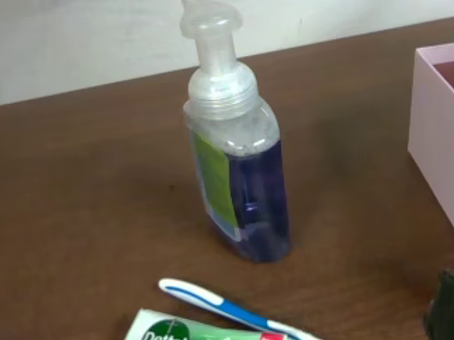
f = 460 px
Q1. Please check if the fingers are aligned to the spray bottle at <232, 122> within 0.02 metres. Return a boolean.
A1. false

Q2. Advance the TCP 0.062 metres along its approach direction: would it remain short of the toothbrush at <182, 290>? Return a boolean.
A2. true

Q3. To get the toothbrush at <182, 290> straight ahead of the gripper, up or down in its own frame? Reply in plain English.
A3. For pointing at the toothbrush at <182, 290>, the required vertical shift in the gripper frame is down.

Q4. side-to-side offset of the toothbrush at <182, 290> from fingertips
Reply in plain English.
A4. That's 0.020 metres to the left.

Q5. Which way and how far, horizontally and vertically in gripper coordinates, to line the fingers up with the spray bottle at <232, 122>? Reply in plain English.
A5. You'd move 0.011 metres to the right and 0.036 metres down.

